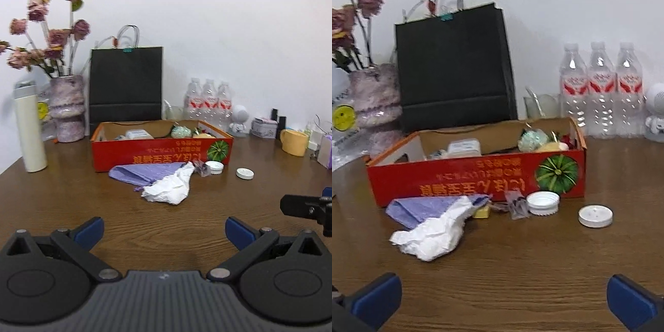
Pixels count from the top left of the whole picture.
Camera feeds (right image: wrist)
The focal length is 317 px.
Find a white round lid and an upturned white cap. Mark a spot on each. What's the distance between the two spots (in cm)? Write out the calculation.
White round lid: at (595, 216), depth ≈ 36.1 cm
Upturned white cap: at (543, 202), depth ≈ 39.7 cm
Difference in the image plane ≈ 5.9 cm
Depth difference = 39.7 - 36.1 = 3.6 cm
Total distance = √(difference in the image plane² + depth difference²) = √(5.9² + 3.6²) = 6.9 cm
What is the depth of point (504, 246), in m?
0.346
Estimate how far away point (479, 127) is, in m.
0.626
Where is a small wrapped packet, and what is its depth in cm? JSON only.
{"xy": [519, 207], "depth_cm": 40.0}
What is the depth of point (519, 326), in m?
0.238
